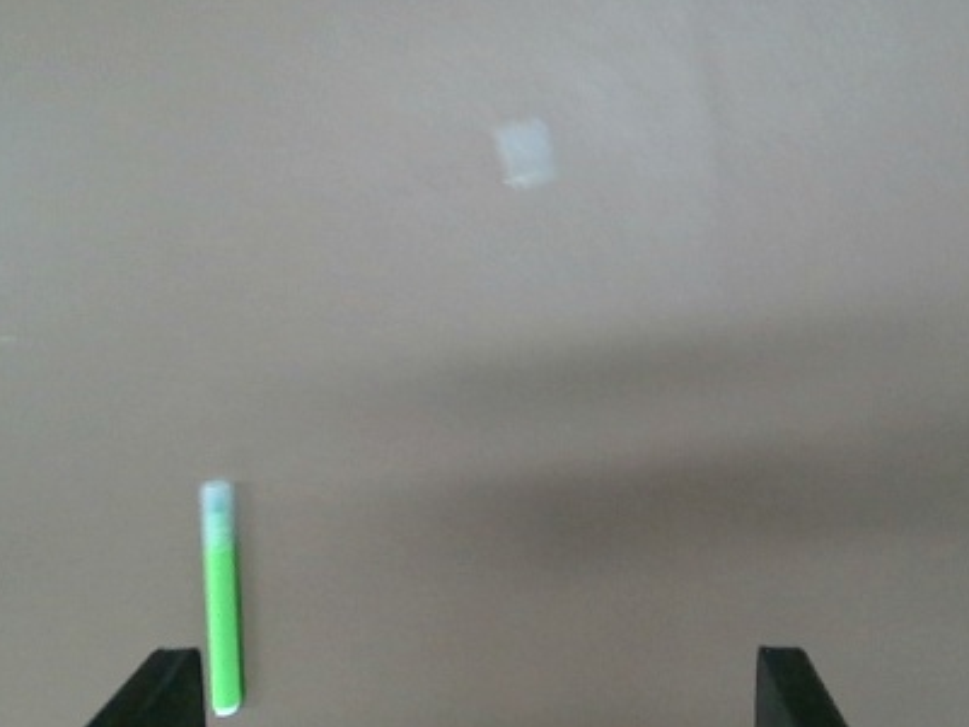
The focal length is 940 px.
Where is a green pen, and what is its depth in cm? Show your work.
Location: (221, 597)
Opposite edges: (216, 481), (227, 713)
Apparent size = sqrt((227 - 216)**2 + (713 - 481)**2) = 232 px
Physical size ~ 13.2 cm
Distance from the camera = focal length * physical size / apparent size = 940 * 13.2 / 232 = 53.5 cm
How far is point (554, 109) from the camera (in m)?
0.46
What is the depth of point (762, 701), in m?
0.15
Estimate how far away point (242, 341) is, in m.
0.49
